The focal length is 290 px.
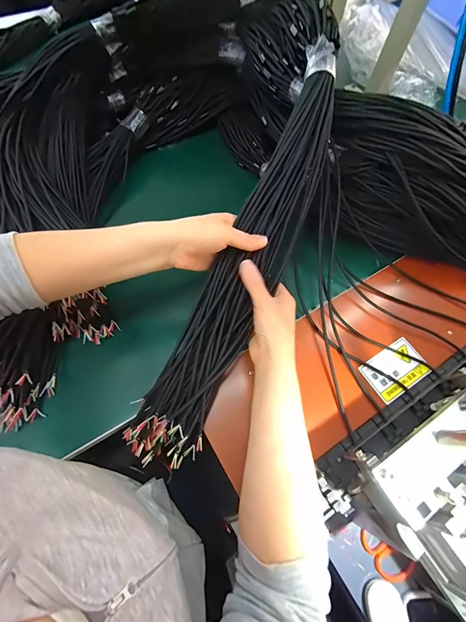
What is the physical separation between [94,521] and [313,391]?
31.2 centimetres

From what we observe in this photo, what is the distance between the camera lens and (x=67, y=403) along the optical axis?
0.368m

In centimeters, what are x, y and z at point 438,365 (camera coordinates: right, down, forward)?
(27.5, 7.3, 38.9)

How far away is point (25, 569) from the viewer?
16.7 centimetres

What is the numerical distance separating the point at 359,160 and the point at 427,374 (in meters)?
0.299

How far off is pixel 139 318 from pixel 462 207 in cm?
47.3

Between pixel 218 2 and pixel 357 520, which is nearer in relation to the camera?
pixel 357 520

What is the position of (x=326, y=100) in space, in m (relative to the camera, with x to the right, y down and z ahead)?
(0.109, -0.244, 0.337)

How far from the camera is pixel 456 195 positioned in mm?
387

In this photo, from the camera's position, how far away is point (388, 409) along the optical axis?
36.1 centimetres

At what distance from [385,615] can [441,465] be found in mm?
255

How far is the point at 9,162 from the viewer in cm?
41.3

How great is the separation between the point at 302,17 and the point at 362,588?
29.71 inches

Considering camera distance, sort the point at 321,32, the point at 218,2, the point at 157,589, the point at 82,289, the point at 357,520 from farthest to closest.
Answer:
the point at 218,2 > the point at 357,520 > the point at 321,32 > the point at 82,289 > the point at 157,589

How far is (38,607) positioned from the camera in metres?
0.168

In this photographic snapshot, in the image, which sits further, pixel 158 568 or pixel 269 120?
pixel 269 120

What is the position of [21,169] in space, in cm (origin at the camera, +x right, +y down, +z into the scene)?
(-30.3, -20.3, 41.6)

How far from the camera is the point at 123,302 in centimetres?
42.2

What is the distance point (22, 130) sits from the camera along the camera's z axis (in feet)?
1.491

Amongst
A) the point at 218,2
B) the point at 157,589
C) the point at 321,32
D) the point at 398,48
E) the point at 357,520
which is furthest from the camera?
the point at 398,48

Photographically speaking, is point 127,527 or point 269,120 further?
point 269,120

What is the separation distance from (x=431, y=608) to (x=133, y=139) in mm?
1000

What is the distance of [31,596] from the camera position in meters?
0.166
